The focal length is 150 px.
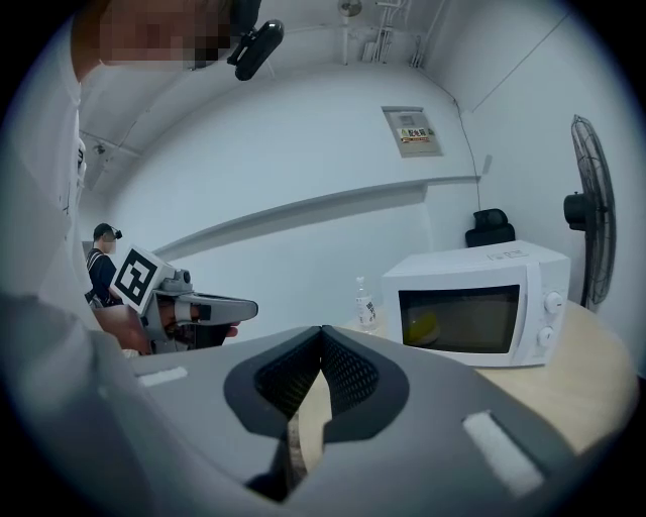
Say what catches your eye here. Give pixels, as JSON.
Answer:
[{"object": "standing fan", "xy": [590, 218]}]

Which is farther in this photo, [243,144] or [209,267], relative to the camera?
[209,267]

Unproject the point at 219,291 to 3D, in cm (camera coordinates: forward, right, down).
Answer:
(130.0, -101.9, 37.6)

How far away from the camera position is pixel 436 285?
0.281 metres

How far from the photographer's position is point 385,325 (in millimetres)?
562

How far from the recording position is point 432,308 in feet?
0.974

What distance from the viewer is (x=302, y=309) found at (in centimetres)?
125.4

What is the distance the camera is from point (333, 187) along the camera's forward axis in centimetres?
105.2

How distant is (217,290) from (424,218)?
2.035 metres

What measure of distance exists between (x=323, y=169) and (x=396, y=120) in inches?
33.51

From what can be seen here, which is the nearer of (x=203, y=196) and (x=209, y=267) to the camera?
(x=203, y=196)

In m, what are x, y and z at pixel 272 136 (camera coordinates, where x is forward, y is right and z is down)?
(1.064, -0.435, -0.975)

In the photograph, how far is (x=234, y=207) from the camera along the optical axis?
1.105m

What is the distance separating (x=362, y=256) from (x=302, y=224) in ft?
1.843

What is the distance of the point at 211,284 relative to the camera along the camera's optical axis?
130.4 centimetres

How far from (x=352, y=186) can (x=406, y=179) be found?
428mm

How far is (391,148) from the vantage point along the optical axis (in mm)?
1014

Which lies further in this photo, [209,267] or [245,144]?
[209,267]
